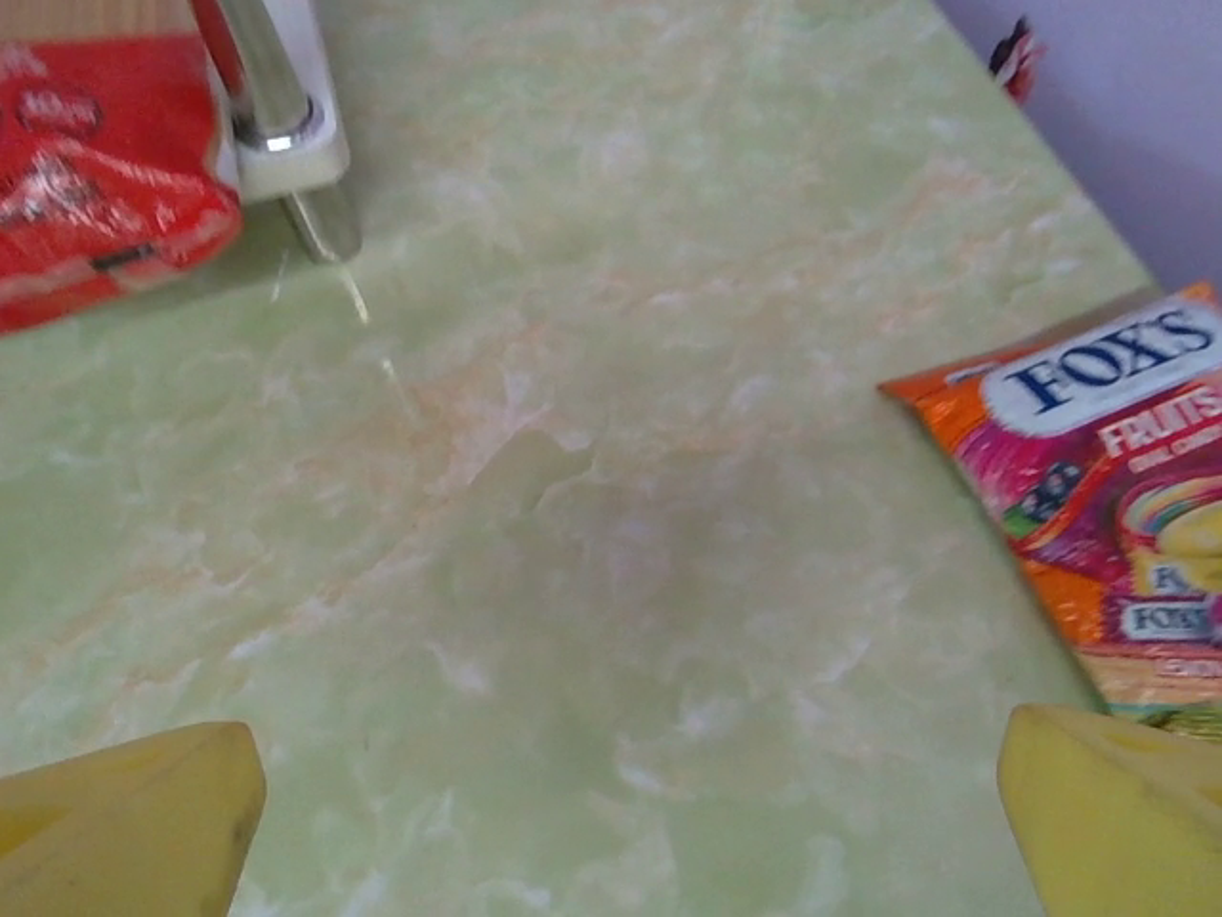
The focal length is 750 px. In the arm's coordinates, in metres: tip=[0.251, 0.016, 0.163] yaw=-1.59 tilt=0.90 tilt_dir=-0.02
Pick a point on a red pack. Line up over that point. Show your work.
Red pack: pixel (117, 151)
Spot straight below the gripper: (632, 801)
Gap right in the picture ≈ -0.140 m
Gap up in the picture ≈ 0.162 m
Picture right, in the arm's axes = (cos(yaw), sin(yaw)) = (cos(-1.59), sin(-1.59)) = (-0.019, -1.000)
Picture up, in the arm's axes = (-sin(yaw), cos(yaw)) = (1.000, -0.019)
Move = gap right × picture right + gap up × picture up = -0.140 × (-0.019, -1.000) + 0.162 × (1.000, -0.019) = (0.165, 0.137) m
Goal = tip + move = (0.251, 0.016) + (0.165, 0.137) = (0.416, 0.153) m
Distance to move = √(0.165² + 0.137²) = 0.214 m
Lined up to begin with (within 0.02 m)? 0.214 ≥ 0.02, so no
